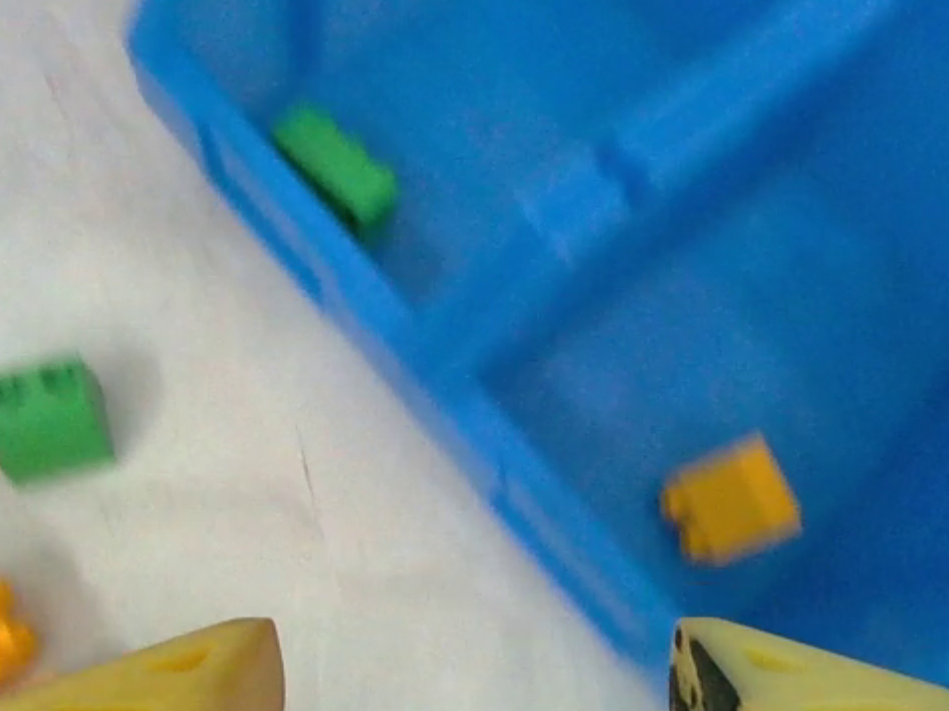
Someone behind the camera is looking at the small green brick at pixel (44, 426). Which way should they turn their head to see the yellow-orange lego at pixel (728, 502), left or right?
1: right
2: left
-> 1
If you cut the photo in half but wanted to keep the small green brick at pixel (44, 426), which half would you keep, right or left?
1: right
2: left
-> 2
